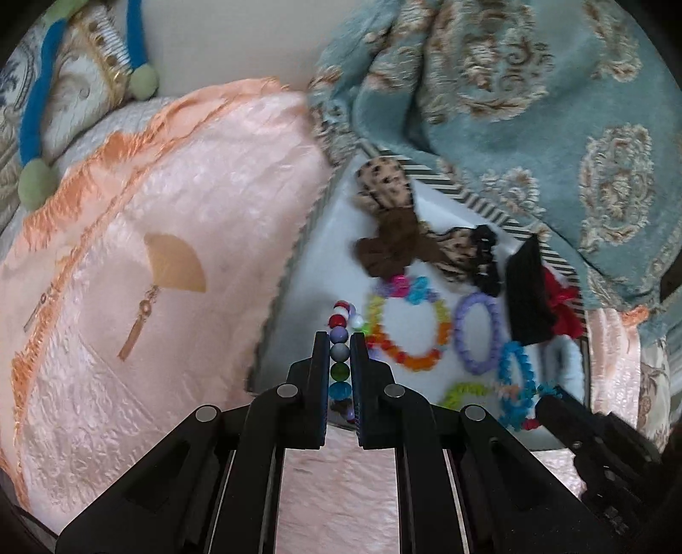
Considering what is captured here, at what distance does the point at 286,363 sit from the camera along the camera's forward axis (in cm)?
15.1

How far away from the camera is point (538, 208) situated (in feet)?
0.885

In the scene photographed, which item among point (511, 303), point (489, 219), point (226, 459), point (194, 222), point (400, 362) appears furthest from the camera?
point (489, 219)

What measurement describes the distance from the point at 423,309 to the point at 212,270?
0.161 metres

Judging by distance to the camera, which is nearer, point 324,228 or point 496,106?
point 324,228

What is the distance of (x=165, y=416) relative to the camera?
0.121m

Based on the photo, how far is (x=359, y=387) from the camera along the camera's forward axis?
0.085 m

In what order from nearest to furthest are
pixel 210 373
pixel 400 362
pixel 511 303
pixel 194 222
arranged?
1. pixel 210 373
2. pixel 400 362
3. pixel 194 222
4. pixel 511 303

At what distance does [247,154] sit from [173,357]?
195 mm

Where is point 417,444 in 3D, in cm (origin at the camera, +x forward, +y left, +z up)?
(5.7, -2.1, -4.3)

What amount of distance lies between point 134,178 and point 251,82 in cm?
24.1

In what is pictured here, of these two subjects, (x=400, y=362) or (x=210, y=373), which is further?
(x=400, y=362)

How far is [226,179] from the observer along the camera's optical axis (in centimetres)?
21.2

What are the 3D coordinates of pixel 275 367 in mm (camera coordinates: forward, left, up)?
(148, 37, -53)

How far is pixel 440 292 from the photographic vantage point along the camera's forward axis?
205 mm

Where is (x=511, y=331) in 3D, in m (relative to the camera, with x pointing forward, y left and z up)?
(0.206, -0.164, -0.050)

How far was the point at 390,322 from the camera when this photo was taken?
18.2cm

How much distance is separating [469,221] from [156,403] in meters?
0.320

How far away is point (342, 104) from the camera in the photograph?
0.244 metres

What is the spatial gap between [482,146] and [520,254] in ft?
0.491

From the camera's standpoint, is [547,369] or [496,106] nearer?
[547,369]

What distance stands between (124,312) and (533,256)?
0.352m

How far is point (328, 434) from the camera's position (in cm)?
13.8
